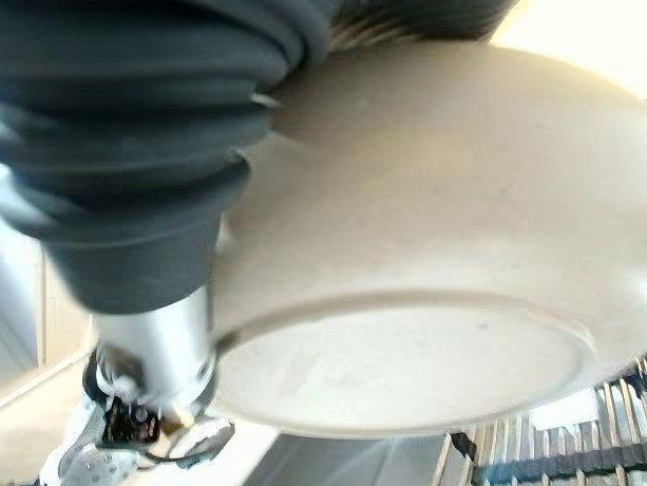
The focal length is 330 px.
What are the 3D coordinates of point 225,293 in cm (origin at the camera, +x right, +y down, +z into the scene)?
(-2.4, 1.2, 8.0)

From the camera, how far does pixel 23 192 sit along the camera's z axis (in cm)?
4.7

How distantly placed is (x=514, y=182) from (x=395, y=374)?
8.1 cm

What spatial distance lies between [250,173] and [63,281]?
4.2cm

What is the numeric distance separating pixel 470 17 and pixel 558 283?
0.305 ft

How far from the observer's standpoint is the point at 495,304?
82mm

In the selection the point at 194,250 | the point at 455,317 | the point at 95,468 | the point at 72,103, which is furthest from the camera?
the point at 95,468

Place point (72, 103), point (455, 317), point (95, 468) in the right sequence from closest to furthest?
point (72, 103), point (455, 317), point (95, 468)

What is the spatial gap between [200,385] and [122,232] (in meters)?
0.067

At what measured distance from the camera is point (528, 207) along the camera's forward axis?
7.4 cm

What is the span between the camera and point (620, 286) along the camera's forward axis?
8.3 centimetres

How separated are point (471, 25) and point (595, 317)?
82mm

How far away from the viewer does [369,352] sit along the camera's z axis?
10.7 centimetres

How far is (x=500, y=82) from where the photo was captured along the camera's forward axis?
0.074 meters

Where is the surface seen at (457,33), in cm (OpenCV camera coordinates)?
(3.4, -5.3, 9.0)

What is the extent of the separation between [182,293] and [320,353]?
2.03 inches

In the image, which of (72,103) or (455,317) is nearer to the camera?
(72,103)

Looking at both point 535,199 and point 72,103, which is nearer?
point 72,103

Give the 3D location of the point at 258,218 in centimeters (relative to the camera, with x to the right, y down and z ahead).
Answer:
(-1.4, -0.5, 7.3)

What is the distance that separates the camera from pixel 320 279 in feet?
0.248

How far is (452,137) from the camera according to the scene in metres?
0.072

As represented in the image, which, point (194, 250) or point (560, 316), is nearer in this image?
point (194, 250)

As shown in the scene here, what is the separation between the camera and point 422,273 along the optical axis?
0.246 feet
